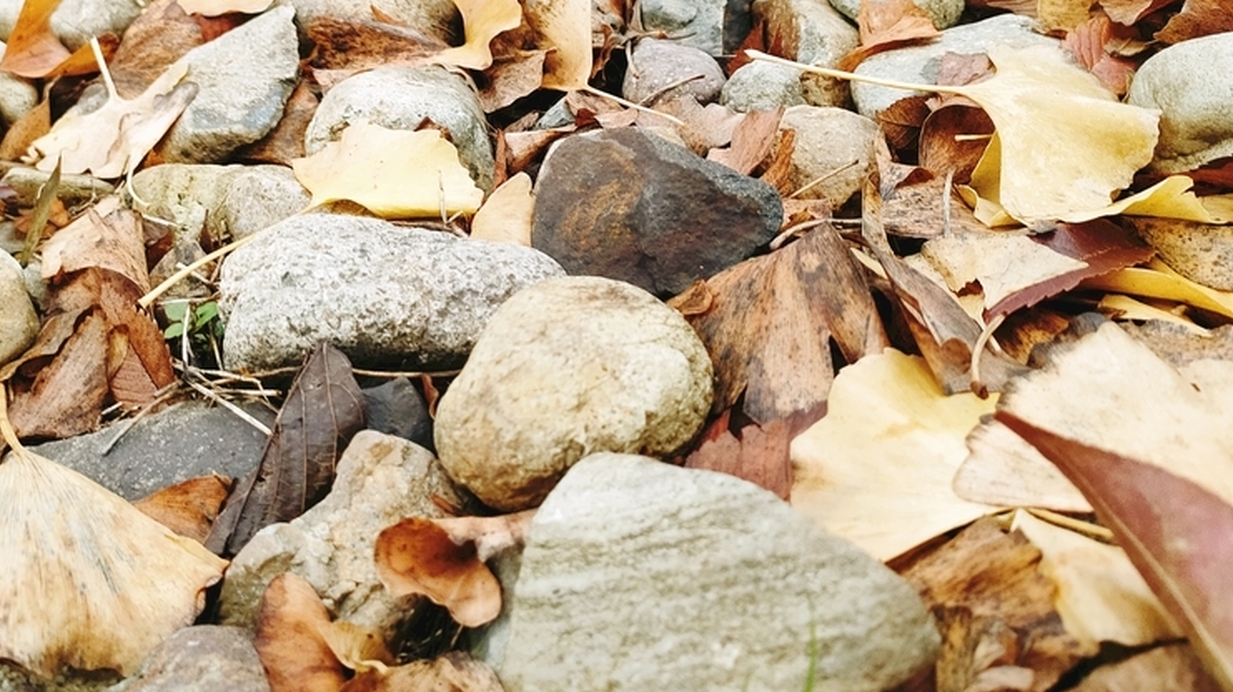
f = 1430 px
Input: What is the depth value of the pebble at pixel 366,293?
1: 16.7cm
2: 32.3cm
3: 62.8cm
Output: 2
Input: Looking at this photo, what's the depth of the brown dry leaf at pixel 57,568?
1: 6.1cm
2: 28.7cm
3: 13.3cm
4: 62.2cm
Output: 2
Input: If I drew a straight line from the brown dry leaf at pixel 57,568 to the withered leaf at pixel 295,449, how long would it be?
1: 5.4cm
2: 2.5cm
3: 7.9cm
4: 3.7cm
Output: 1
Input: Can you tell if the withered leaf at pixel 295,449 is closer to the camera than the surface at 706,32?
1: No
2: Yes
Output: 2
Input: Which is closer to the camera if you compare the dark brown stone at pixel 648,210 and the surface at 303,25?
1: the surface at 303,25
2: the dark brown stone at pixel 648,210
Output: 2
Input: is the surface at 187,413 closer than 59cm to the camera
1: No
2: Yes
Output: 2
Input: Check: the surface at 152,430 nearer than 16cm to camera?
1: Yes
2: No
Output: 2
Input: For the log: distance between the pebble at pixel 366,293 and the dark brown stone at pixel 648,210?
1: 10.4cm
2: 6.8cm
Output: 2
